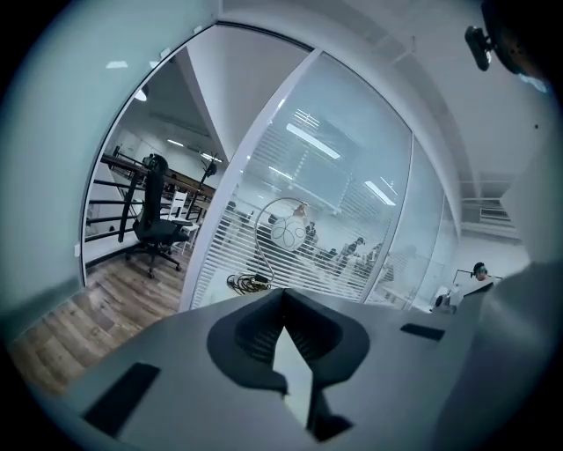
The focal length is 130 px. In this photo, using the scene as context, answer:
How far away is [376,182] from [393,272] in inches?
27.38

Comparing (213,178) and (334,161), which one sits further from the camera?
(213,178)

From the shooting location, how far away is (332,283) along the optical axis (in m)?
0.727

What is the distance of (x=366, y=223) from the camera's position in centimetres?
73.0

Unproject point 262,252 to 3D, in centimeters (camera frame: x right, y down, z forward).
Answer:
(-9.0, 12.2, 60.0)

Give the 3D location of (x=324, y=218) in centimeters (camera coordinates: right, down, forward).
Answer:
(21.5, -3.6, 66.1)

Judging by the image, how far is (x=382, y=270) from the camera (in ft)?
2.538

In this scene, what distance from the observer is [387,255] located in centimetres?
77.8

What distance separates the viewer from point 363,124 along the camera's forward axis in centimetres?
64.6

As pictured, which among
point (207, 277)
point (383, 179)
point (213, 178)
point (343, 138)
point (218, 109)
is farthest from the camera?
point (213, 178)

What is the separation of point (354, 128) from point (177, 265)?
215.5cm

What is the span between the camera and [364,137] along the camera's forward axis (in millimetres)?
657

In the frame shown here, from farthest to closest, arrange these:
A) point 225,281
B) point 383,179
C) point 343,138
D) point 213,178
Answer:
point 213,178 → point 383,179 → point 343,138 → point 225,281

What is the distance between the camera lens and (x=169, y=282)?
1.097 metres

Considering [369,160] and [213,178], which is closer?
[369,160]

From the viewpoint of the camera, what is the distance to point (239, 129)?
8.002 ft

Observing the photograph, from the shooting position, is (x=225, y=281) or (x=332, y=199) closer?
(x=225, y=281)

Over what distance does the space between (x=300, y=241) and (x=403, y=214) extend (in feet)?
3.026

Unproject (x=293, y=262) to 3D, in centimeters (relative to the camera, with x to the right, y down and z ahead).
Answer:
(5.5, 18.0, 64.5)

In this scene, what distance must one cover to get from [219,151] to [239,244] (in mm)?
3151

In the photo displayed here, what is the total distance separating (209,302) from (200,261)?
0.804ft

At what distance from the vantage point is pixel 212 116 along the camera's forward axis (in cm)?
155.7

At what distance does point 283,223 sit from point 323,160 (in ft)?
1.372
